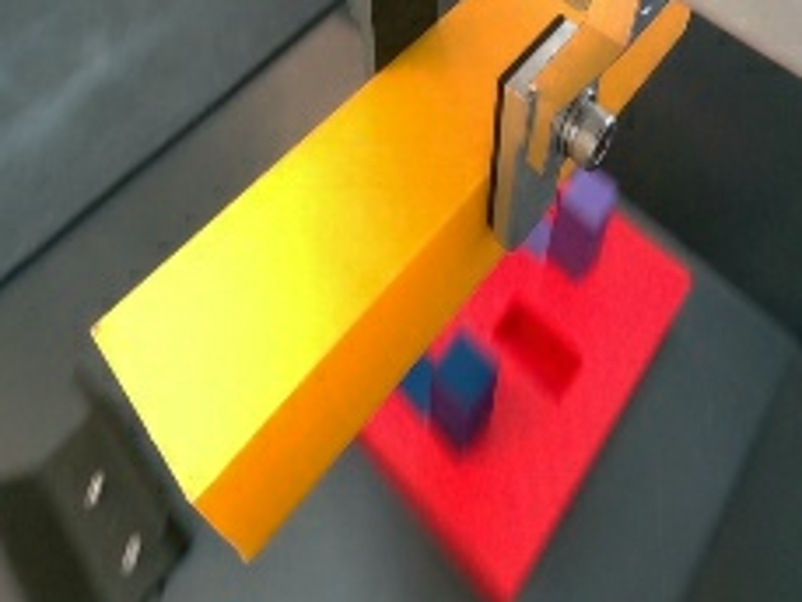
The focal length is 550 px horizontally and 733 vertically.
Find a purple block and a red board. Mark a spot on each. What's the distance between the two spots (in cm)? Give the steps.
Purple block: at (590, 201), depth ~ 37.3 cm
Red board: at (572, 355), depth ~ 39.6 cm
Gap across the image ~ 8.2 cm
Depth gap = 39.6 - 37.3 = 2.3 cm
Distance = sqrt(gap across the image**2 + depth gap**2) = sqrt(8.2**2 + 2.3**2) = 8.5 cm
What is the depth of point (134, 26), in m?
0.522
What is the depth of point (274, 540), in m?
0.388
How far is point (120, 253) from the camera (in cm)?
49.2
